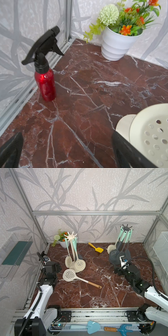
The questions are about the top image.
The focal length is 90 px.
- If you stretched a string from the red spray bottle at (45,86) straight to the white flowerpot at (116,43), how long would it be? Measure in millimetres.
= 282
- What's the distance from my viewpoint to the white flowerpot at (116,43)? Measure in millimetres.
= 356
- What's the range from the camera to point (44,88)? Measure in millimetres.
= 228
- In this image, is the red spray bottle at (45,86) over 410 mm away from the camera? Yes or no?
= no
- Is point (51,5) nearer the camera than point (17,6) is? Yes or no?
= no
